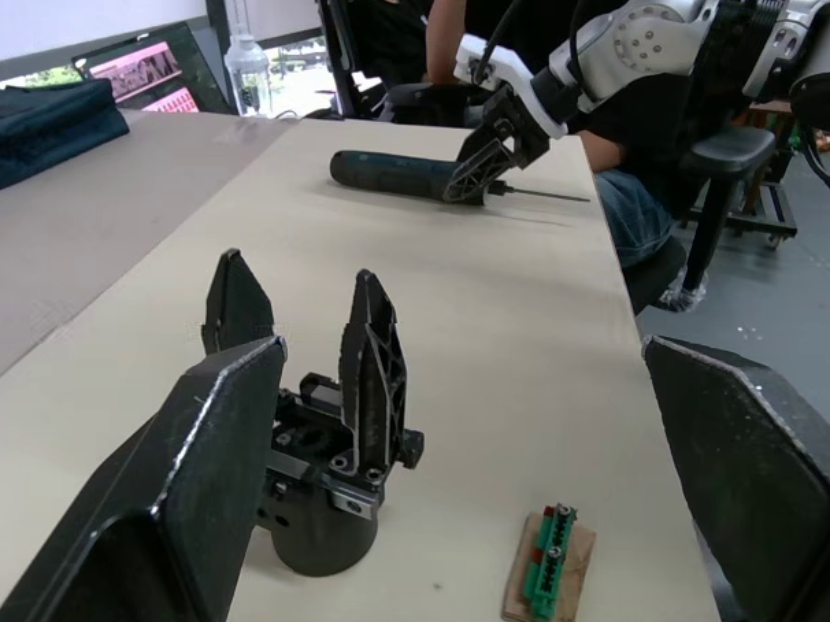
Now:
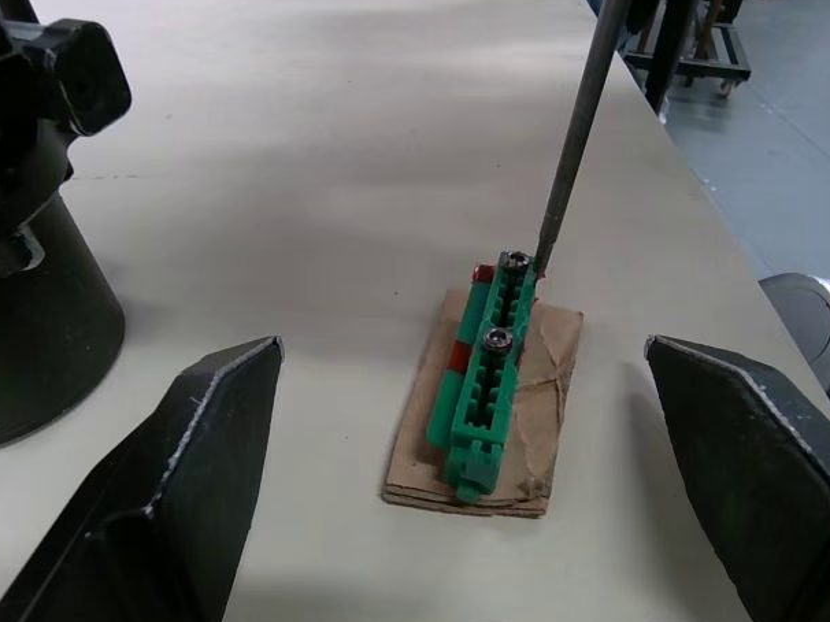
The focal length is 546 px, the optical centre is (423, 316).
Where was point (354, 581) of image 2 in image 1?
out of view
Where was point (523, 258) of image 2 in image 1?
[568, 509]
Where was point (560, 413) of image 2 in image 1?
[581, 585]
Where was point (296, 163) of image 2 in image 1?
[448, 421]
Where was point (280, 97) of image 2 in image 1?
[434, 368]
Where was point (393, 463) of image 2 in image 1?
[507, 602]
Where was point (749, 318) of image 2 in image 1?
[682, 542]
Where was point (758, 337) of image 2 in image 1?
[683, 554]
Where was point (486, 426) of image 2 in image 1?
[549, 591]
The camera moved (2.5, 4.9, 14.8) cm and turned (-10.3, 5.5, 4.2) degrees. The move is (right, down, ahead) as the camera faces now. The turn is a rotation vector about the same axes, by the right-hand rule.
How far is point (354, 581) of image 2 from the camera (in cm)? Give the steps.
Match in image 1: out of view, so can't triangulate
Depth by eye ≈ 8.3 cm
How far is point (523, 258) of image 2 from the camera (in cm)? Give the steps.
Match in image 1: (568, 509)
Lens distortion: small
Without the rotation = (568, 509) rotated by (10.3, -5.5, -4.2) degrees = (517, 393)
Parallax in y = 393 - 258 = 135 px
Pixels from centre = 393 - 316 = 77 px
Depth = (focal length · move down - pixels from centre · move ahead) / parallax = (546 · 4.9 - 77 · 14.8) / 135 = (2675.4 - 1139.6) / 135 = 1535.8 / 135 = 11.4 cm
